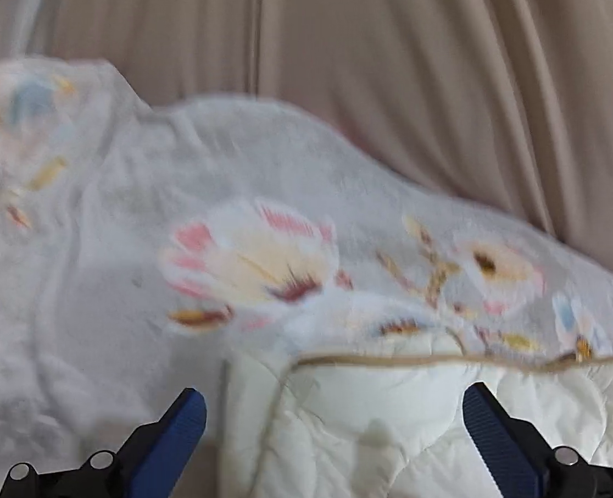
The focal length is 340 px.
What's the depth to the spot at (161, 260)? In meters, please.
0.311
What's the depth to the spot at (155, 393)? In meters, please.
0.203
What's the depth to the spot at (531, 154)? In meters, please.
0.459
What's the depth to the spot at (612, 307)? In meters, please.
0.458
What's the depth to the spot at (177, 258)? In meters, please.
0.318
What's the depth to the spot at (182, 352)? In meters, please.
0.238
